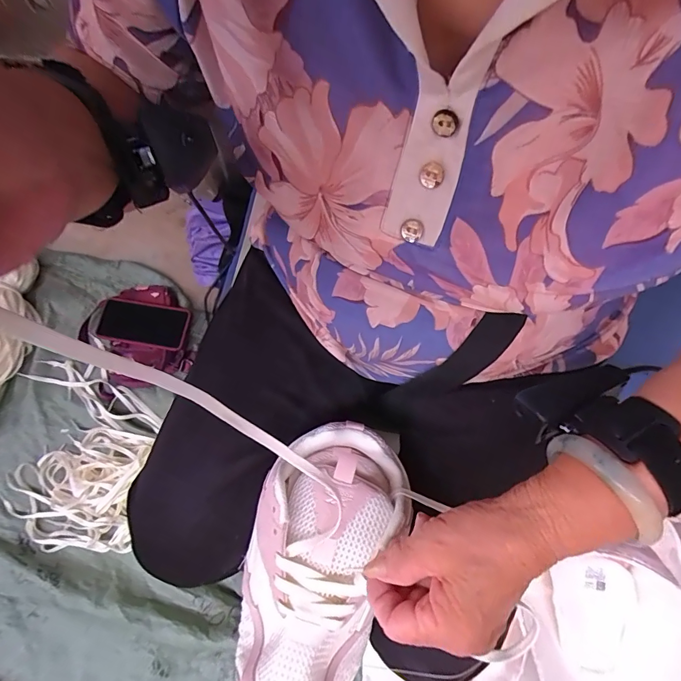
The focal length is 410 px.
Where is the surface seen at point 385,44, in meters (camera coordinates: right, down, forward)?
(0.021, -0.135, 0.187)

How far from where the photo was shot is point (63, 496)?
699 mm

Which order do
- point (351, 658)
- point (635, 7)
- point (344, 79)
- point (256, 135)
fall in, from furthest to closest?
point (351, 658)
point (256, 135)
point (344, 79)
point (635, 7)

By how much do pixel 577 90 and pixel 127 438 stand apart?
0.790 metres

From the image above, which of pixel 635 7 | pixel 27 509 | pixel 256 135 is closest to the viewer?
pixel 635 7

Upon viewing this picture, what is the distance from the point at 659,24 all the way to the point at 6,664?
100.4cm

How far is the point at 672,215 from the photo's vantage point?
182 mm

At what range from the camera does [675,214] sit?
182 millimetres

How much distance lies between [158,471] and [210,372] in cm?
10.5

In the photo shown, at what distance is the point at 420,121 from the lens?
19.9cm

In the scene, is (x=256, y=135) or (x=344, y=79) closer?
(x=344, y=79)

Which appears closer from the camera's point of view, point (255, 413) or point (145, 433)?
point (255, 413)

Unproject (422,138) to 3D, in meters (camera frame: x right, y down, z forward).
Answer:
(0.041, -0.100, 0.203)

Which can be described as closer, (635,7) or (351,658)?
(635,7)

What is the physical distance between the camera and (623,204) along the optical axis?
0.581 feet

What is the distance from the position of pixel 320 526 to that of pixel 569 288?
0.231 meters

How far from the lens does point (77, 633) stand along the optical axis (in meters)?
0.635

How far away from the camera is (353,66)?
0.650 feet

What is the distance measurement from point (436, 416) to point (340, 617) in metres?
0.184

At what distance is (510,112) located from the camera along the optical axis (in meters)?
0.180

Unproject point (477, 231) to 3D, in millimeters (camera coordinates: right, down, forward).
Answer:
(72, -57, 214)

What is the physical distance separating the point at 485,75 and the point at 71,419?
2.987ft

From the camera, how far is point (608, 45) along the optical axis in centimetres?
15.3
